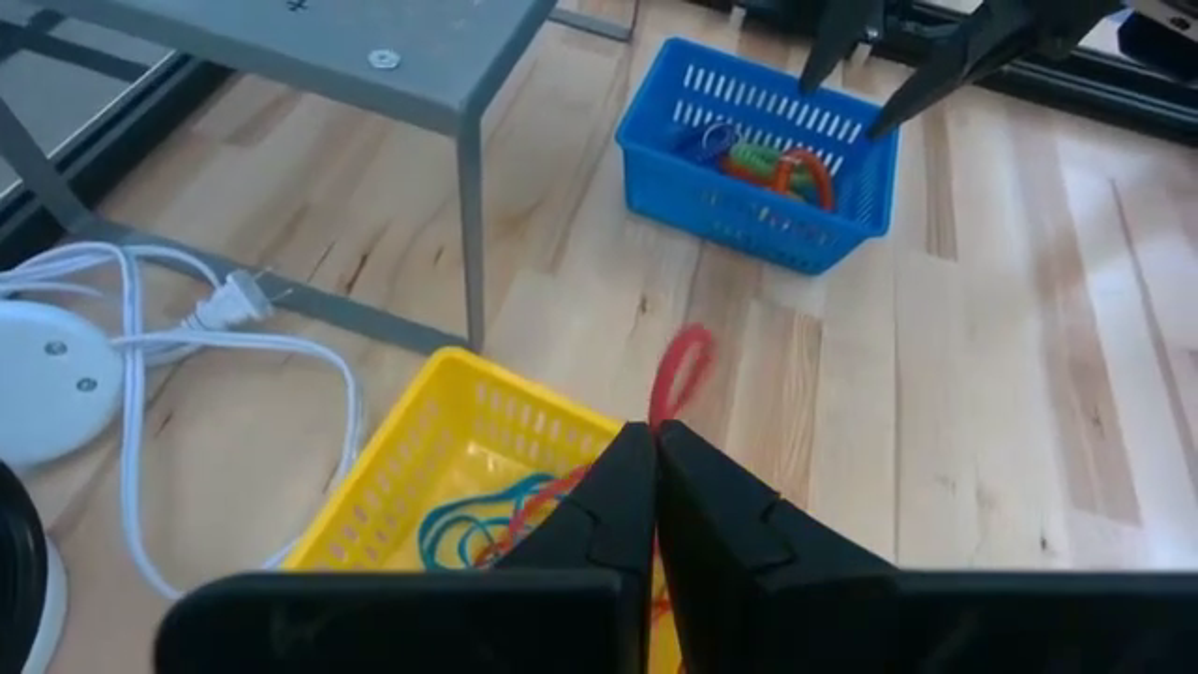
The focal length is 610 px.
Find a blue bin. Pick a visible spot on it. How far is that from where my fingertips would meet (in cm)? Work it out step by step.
Where the fingertips would meet: at (659, 448), depth ~ 11.0 cm
Blue bin: at (704, 87), depth ~ 39.5 cm
Ahead = object depth - fingertip depth = 39.5 - 11.0 = 28.5 cm
Right of the fingertips ~ 5.7 cm
Down from the fingertips ~ -18.6 cm
Distance = sqrt(ahead**2 + right**2 + down**2) = sqrt(28.5**2 + 5.7**2 + (-18.6)**2) = 34.5 cm
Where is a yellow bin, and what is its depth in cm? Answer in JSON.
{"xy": [480, 429], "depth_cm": 27.1}
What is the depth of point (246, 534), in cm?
25.0
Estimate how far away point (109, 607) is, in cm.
22.9
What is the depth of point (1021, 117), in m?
0.491
